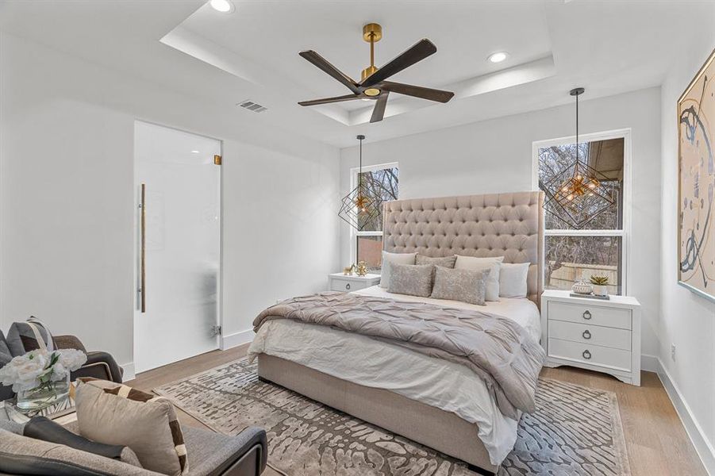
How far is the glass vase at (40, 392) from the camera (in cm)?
143.8
